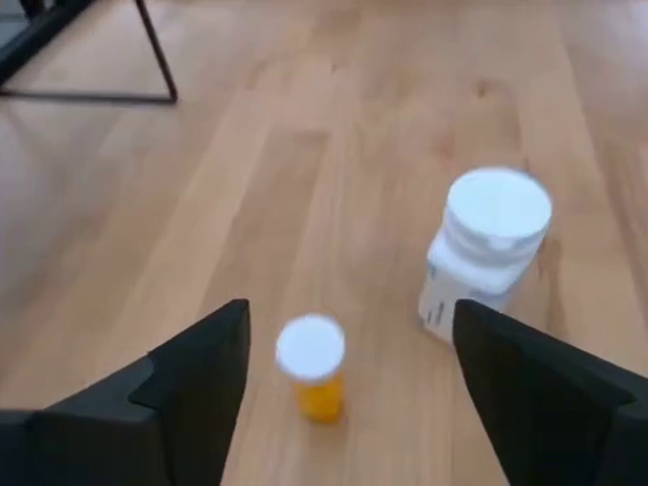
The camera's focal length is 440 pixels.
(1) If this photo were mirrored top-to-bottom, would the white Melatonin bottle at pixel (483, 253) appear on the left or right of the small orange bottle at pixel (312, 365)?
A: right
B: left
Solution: A: right
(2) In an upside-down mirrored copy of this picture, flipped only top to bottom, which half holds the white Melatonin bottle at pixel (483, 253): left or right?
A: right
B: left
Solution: A: right
